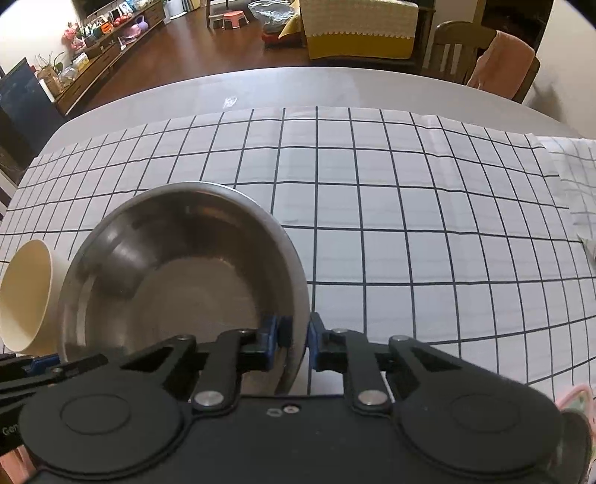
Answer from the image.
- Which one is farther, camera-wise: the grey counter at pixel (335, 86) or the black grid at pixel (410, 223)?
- That's the grey counter.
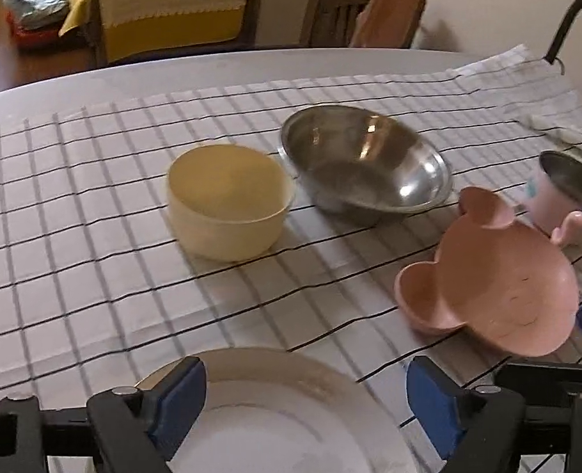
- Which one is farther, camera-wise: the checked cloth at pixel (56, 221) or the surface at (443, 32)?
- That's the surface at (443, 32).
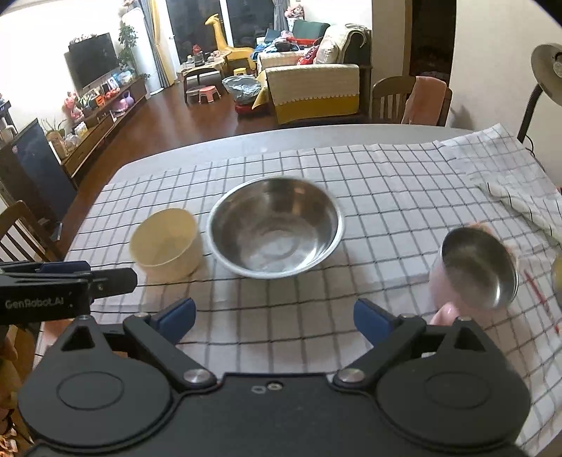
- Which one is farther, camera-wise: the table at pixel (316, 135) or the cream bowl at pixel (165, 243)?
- That's the table.
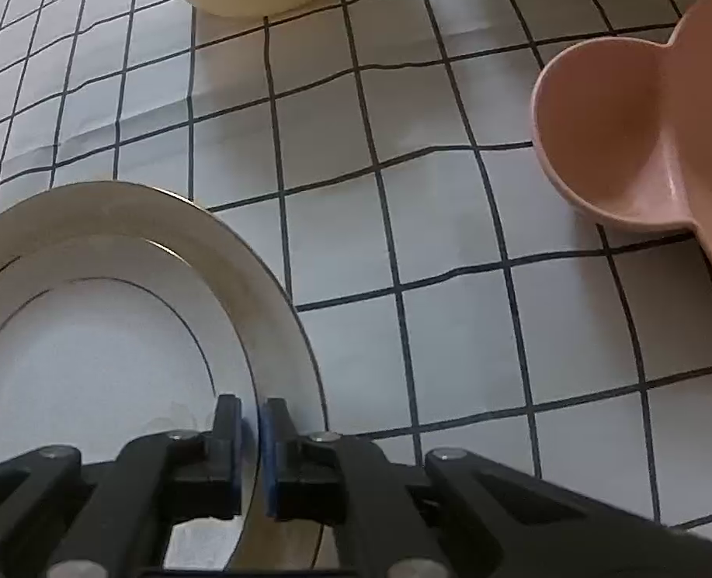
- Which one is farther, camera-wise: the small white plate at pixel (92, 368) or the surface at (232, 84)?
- That's the surface at (232, 84).
